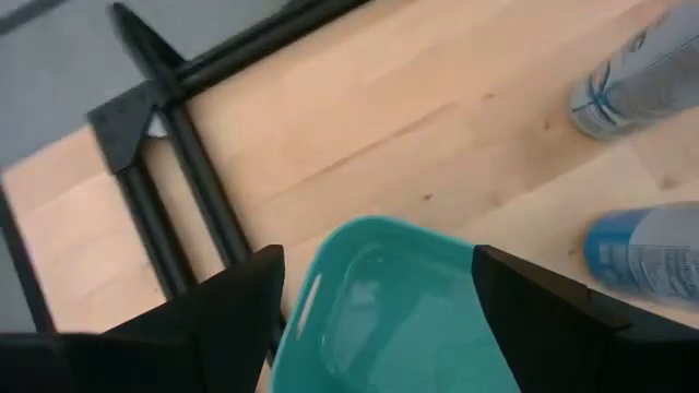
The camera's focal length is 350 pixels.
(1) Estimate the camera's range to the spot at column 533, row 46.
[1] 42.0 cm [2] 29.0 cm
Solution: 2
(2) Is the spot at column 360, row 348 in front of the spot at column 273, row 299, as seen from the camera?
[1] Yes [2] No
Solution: 2
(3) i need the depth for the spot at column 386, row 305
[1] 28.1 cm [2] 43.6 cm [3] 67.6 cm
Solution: 1
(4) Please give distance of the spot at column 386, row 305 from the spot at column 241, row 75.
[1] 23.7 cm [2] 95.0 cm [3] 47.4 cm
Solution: 1
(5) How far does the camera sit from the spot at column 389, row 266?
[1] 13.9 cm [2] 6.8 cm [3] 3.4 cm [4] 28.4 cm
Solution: 4
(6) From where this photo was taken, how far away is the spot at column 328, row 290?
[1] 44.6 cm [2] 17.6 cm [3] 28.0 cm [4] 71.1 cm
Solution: 3
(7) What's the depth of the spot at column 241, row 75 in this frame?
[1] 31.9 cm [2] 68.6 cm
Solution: 1
